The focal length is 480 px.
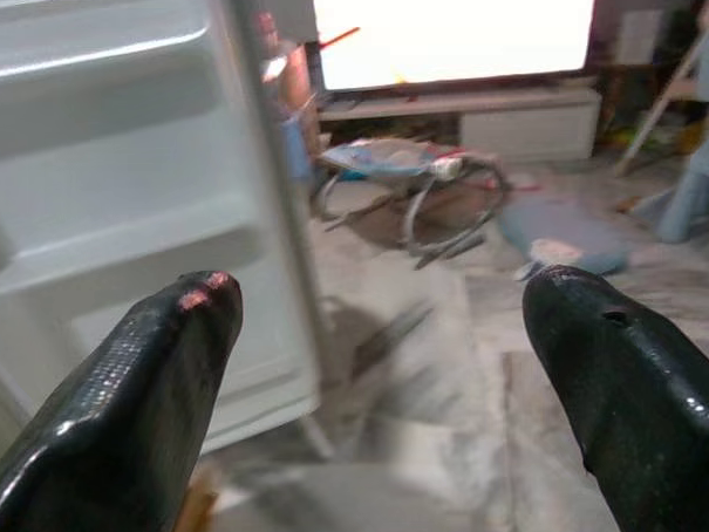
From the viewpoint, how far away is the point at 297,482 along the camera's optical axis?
0.936 m

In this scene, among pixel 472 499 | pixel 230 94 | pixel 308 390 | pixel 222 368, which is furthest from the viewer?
pixel 472 499

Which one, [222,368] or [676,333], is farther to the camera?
[222,368]

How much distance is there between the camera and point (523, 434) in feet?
3.202

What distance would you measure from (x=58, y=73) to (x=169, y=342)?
0.512 meters

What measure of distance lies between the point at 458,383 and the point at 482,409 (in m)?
0.086

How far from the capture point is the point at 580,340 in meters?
0.081

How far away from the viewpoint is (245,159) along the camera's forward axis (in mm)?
554

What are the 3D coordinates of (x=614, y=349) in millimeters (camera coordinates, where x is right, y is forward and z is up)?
(39, 72, -13)

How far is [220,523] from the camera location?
34.90 inches

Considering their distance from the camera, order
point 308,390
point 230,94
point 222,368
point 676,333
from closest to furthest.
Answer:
point 676,333
point 222,368
point 230,94
point 308,390

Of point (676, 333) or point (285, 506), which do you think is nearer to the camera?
point (676, 333)

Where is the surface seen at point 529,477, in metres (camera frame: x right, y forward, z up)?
(0.332, 0.901, -0.402)

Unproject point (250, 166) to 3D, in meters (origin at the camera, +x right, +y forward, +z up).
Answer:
(-0.121, 0.556, 0.115)

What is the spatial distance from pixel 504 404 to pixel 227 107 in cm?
84.0

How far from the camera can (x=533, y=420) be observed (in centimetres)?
100.0

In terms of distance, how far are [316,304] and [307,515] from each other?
43.1cm

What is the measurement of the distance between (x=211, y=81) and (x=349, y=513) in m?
0.762

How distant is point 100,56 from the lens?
1.524 ft

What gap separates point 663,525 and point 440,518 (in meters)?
0.902

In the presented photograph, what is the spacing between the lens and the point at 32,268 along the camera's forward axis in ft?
1.848

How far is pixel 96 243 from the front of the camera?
0.577 metres

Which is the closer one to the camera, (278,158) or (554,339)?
(554,339)
